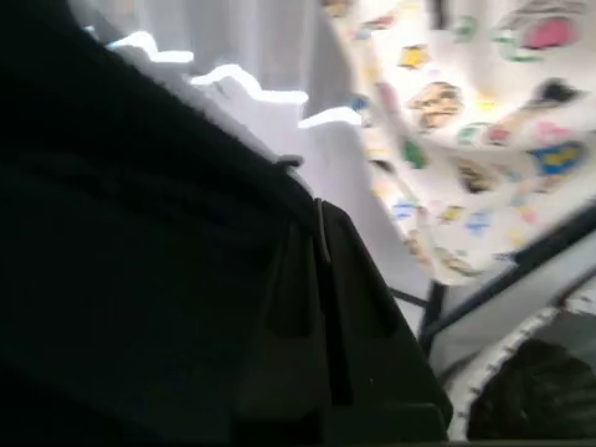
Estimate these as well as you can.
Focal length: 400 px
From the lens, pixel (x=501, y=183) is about 14 in away.
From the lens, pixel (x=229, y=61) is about 51 in away.
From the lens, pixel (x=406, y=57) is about 15 in away.
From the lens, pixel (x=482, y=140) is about 12 in away.
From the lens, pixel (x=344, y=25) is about 20 in away.
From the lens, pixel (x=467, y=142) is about 12 in away.
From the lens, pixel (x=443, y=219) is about 16 in away.
